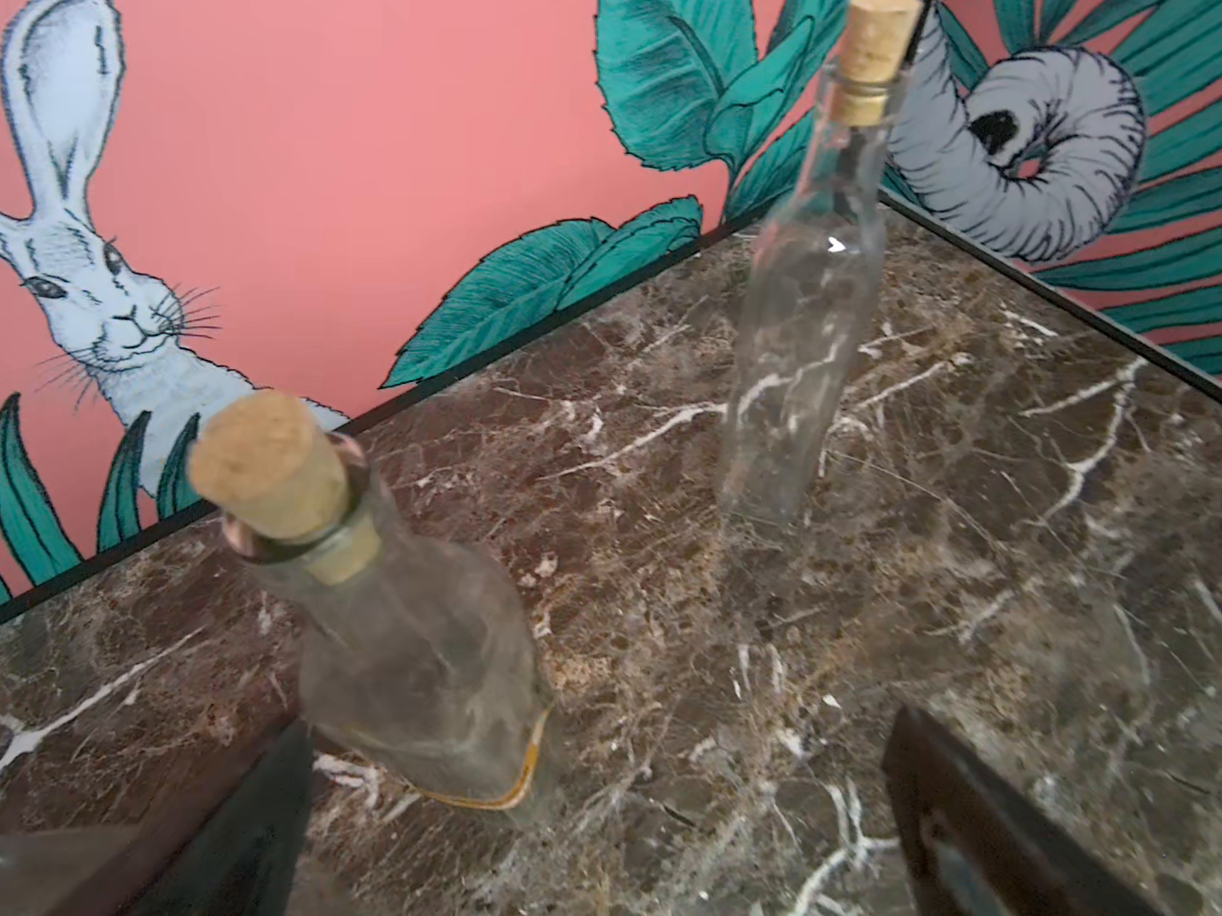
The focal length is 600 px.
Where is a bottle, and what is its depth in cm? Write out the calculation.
Location: (818, 259)
Opposite edges: (755, 241), (882, 267)
Span in pixels = √((882 − 755)² + (267 − 241)²) = 130 px
Real span ≈ 5.2 cm
Distance from the camera = focal length × real span / span in pixels = 600 × 5.2 / 130 = 24.0 cm
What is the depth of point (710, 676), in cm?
33.5
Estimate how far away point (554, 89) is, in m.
0.428
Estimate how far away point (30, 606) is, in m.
0.401
